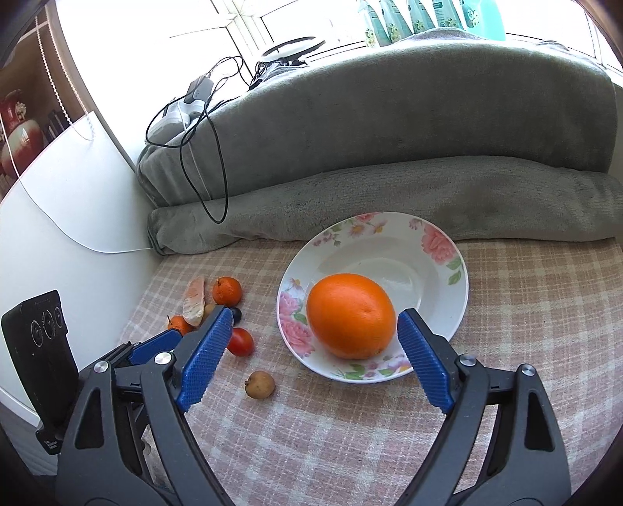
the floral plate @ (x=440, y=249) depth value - 8 inches
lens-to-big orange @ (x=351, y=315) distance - 6 inches
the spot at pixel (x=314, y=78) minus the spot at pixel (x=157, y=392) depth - 6 inches
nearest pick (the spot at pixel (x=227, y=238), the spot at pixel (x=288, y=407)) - The spot at pixel (x=288, y=407)
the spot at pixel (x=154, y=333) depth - 12 inches
